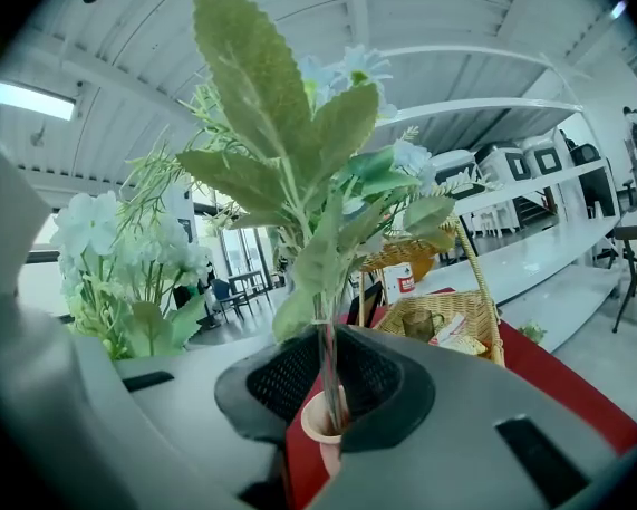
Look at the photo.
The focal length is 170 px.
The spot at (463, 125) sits 21.6 inches from the camera.
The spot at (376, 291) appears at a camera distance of 14.1 inches.
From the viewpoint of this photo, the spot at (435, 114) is 18.4 inches away.
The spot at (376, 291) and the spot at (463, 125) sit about 38.9 inches from each other.
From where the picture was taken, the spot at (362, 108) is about 3.1 inches away.
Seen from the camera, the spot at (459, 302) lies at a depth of 11.3 inches.
